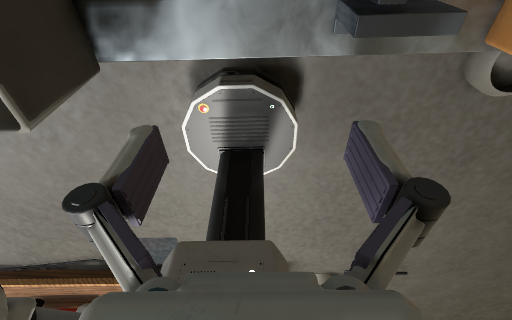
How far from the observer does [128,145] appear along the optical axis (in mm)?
116

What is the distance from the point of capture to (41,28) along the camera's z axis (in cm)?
30.8

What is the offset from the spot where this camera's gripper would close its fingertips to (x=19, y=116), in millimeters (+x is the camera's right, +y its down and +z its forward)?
(-256, -37, 142)

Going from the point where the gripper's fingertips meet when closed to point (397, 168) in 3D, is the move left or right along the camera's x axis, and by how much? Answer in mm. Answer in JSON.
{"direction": "right", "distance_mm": 55}

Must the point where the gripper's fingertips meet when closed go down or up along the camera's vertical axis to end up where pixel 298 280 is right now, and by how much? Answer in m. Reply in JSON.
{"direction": "down", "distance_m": 0.038}

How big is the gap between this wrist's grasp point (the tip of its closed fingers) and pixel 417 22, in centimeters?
27.7

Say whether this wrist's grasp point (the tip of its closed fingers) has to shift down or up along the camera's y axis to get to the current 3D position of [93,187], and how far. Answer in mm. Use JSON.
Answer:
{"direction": "down", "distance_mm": 20}

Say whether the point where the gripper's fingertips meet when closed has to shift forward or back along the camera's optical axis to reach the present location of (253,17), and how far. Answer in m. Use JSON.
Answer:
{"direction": "forward", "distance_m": 0.239}

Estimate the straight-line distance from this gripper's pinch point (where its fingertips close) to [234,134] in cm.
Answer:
111.1

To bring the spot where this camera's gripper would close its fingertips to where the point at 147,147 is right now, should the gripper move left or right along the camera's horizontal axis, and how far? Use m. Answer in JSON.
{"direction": "left", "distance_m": 0.049}

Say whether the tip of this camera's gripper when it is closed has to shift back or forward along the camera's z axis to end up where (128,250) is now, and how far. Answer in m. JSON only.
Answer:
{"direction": "back", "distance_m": 0.059}

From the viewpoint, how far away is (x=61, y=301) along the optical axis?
288.8 cm

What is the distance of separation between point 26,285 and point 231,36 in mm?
3323

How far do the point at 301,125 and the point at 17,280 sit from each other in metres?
3.10

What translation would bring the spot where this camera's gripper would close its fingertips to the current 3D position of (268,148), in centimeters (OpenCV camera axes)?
(6.3, -4.8, 115.7)

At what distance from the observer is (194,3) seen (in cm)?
36.3

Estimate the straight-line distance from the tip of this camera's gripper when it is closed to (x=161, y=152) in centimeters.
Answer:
4.9

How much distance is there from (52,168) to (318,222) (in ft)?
6.52

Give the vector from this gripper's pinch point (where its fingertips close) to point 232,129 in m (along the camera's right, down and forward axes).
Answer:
(-0.111, -0.135, 1.082)

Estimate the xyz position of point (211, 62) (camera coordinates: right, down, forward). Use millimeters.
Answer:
(-219, -480, 1265)
